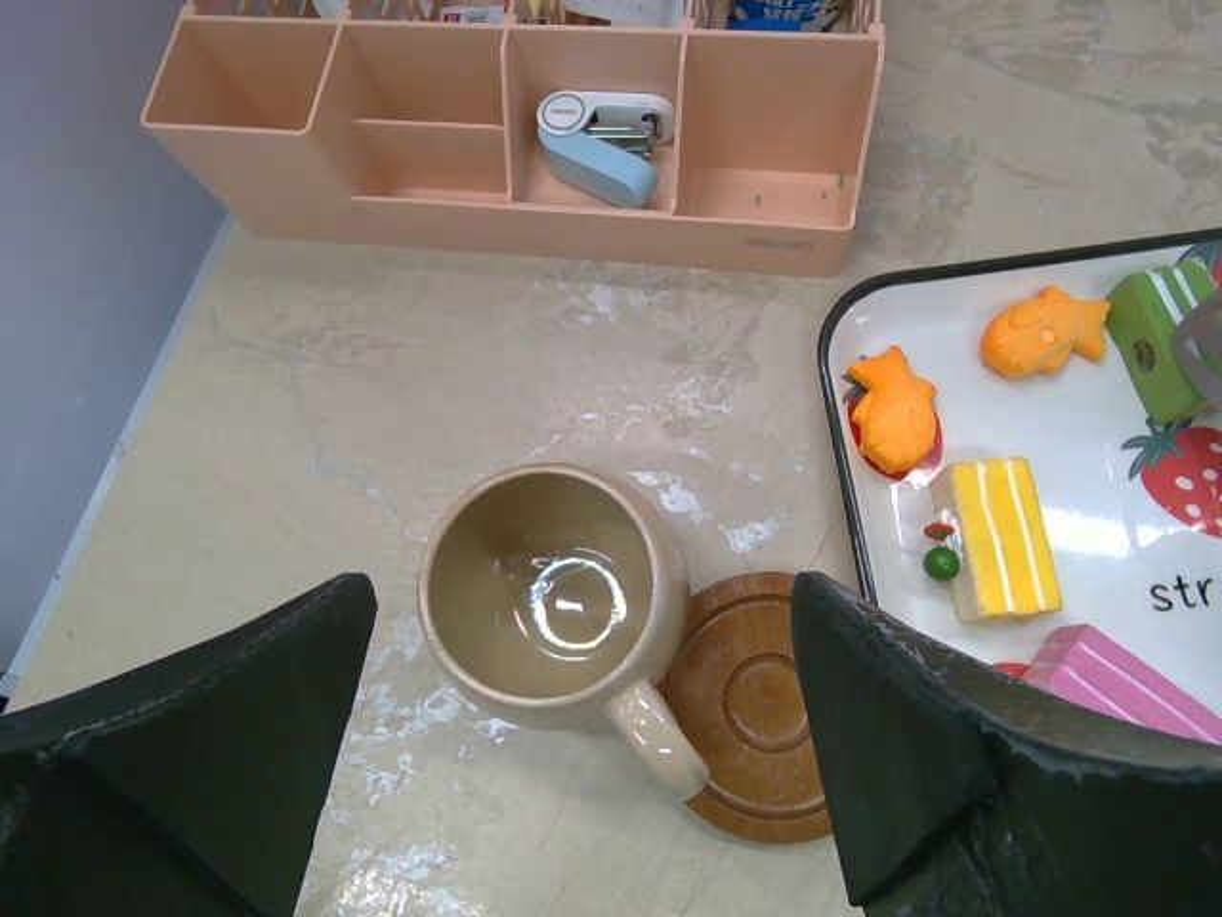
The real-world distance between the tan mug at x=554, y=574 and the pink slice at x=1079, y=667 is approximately 8.4 in.
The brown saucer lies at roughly 12.5 in from the camera.
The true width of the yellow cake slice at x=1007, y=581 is 1.4 in.
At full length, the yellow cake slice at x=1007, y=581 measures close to 2.5 in.
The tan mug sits 13.1 in from the camera.
